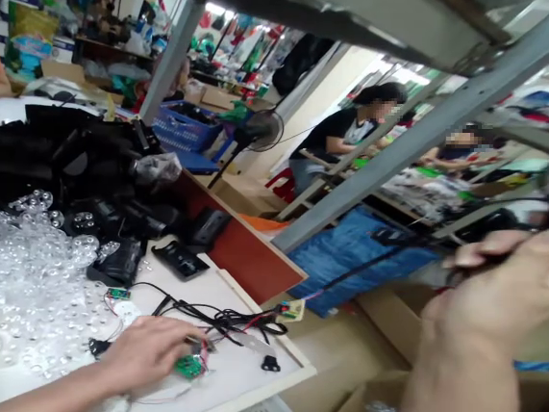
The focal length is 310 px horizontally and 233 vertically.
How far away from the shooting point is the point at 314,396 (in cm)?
151.7

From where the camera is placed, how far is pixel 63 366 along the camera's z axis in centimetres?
28.2

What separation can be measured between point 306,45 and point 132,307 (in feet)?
10.027

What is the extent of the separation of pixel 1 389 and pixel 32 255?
239 millimetres

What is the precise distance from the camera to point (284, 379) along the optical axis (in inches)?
18.89

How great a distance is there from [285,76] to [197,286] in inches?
108.91

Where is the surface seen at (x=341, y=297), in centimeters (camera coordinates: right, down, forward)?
(36.1, 67.4, 192.7)

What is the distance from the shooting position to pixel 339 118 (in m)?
3.149

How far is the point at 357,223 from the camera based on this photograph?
210.5 cm

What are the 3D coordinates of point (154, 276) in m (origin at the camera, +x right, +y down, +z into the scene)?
(-0.204, 0.169, 0.536)

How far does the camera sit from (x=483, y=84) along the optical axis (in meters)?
0.531

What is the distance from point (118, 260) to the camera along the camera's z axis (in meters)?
0.463

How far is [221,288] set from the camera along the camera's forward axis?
60.9 cm

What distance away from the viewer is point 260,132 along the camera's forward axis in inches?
82.69

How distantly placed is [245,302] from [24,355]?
0.416m

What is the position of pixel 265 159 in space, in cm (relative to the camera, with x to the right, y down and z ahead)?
(-12.1, -64.8, 379.2)

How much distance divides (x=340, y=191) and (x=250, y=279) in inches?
10.22
